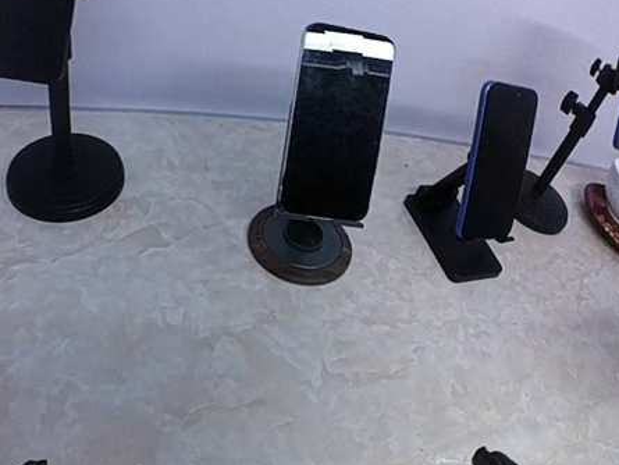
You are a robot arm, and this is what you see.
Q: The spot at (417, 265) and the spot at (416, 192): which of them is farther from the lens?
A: the spot at (416, 192)
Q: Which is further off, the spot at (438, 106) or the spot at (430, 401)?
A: the spot at (438, 106)
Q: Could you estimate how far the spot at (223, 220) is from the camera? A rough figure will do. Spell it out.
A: forty-three centimetres
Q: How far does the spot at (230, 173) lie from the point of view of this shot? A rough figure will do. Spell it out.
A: forty-eight centimetres
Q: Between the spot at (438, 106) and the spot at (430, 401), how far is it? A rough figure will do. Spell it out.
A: forty-one centimetres
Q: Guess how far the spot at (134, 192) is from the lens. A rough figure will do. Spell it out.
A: forty-three centimetres
